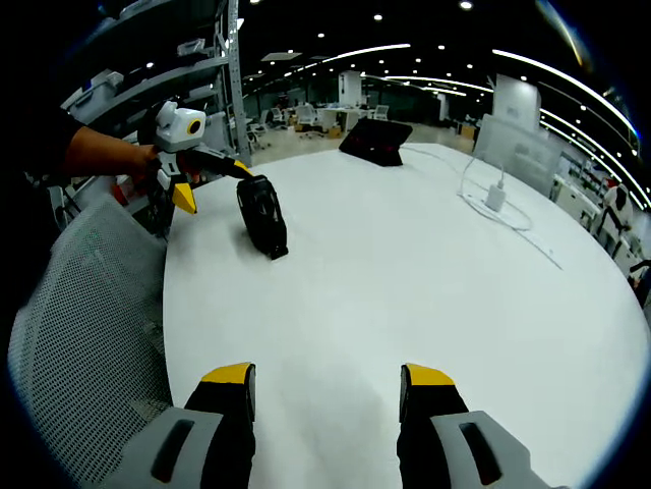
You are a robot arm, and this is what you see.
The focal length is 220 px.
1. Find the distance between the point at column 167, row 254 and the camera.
0.285m.
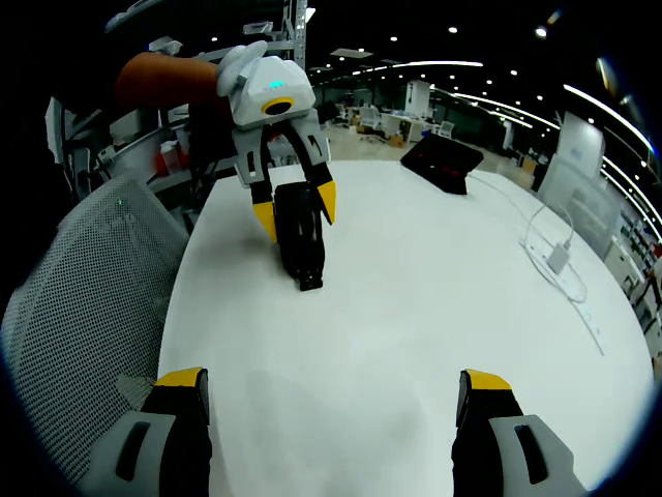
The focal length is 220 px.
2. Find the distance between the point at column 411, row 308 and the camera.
0.209m.
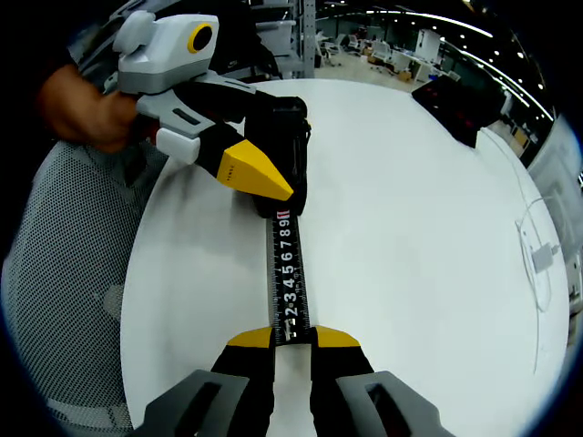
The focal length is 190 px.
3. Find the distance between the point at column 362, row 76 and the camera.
2.119m.
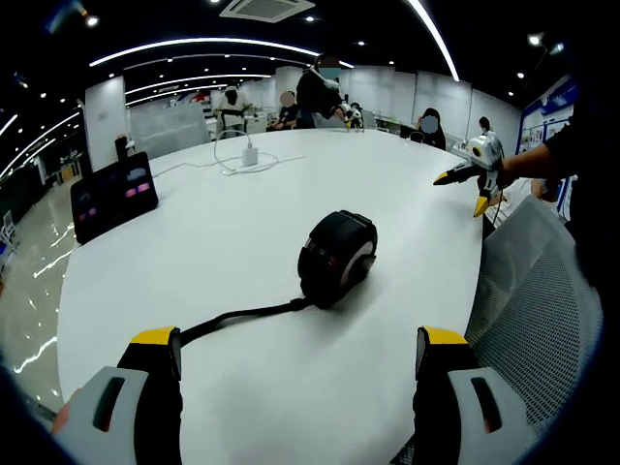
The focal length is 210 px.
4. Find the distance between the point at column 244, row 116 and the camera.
2.601m.
